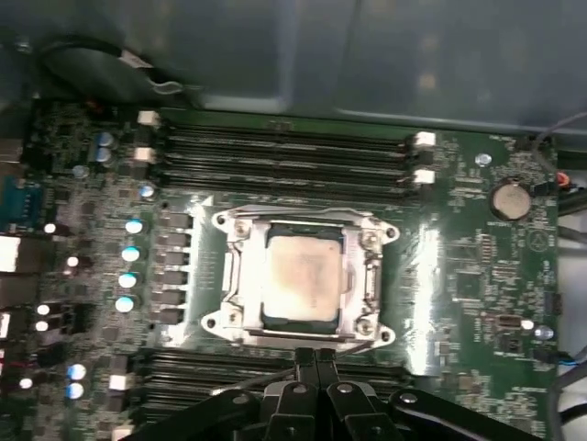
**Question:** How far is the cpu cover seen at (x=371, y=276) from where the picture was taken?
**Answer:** From the viewpoint of this photo, the cpu cover seen at (x=371, y=276) is 7.6 inches away.

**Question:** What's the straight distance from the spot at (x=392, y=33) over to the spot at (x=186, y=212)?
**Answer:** The spot at (x=186, y=212) lies at a distance from the spot at (x=392, y=33) of about 5.3 inches.

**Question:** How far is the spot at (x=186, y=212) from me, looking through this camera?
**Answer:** Relative to the camera, the spot at (x=186, y=212) sits at a depth of 7.9 inches.

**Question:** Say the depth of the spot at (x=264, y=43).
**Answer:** In this image, the depth of the spot at (x=264, y=43) is roughly 5.9 inches.

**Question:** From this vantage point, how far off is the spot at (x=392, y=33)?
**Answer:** Relative to the camera, the spot at (x=392, y=33) sits at a depth of 5.3 inches.

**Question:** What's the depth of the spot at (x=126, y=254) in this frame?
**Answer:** The z-distance from the camera to the spot at (x=126, y=254) is 7.5 inches.

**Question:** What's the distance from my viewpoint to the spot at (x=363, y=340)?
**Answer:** The spot at (x=363, y=340) is at a depth of 7.6 inches.

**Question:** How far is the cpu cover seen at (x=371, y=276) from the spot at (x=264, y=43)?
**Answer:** The distance separating the cpu cover seen at (x=371, y=276) and the spot at (x=264, y=43) is roughly 4.9 inches.

